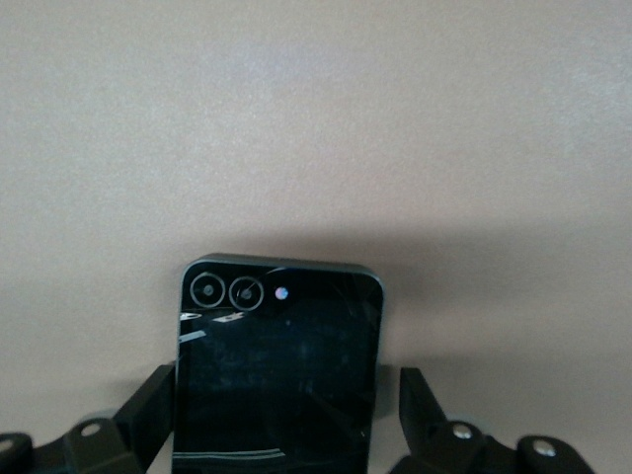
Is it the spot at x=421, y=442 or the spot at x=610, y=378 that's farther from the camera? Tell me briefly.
That's the spot at x=610, y=378.
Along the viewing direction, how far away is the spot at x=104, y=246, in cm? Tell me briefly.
Depth: 14.4 cm.
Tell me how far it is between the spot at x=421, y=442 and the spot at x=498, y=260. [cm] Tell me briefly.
Around 7.3 cm, point to point.
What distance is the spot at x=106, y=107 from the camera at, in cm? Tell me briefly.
The camera is 14.0 cm from the spot at x=106, y=107.
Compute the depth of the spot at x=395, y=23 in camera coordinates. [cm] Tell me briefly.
Maybe 14.0 cm.
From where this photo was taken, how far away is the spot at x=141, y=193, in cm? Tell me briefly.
Maybe 14.3 cm.
